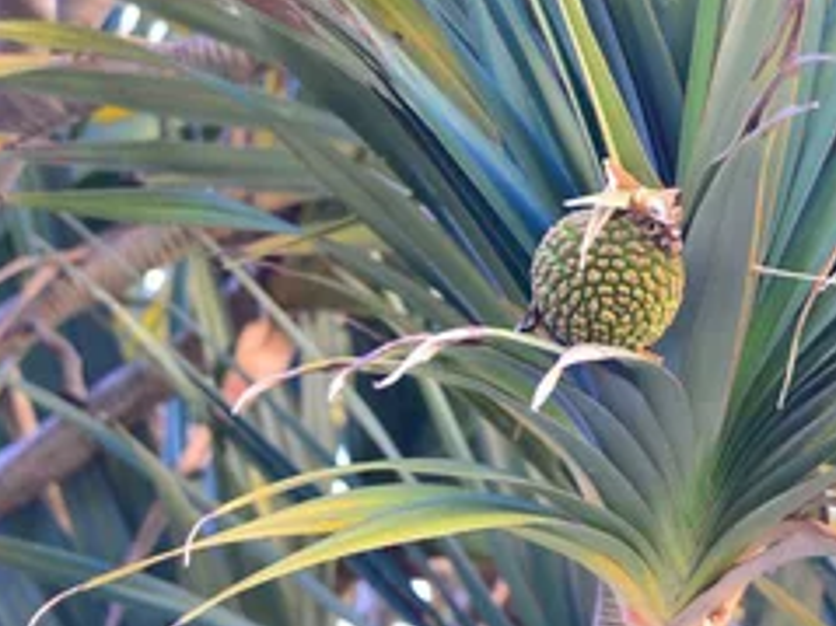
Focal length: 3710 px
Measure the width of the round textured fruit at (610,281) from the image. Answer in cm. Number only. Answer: 14
